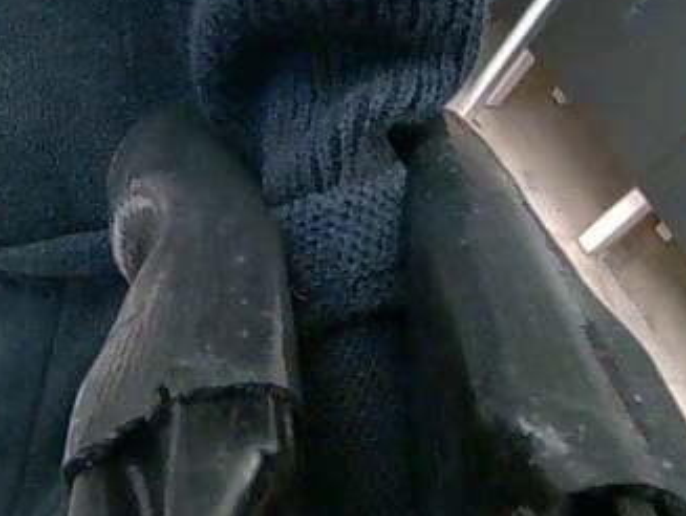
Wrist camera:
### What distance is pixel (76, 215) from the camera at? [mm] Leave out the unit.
124

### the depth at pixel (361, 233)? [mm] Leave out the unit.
72

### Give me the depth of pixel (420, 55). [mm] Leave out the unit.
77

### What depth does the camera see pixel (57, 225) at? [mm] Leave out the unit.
125

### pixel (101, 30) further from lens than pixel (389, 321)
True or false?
True.

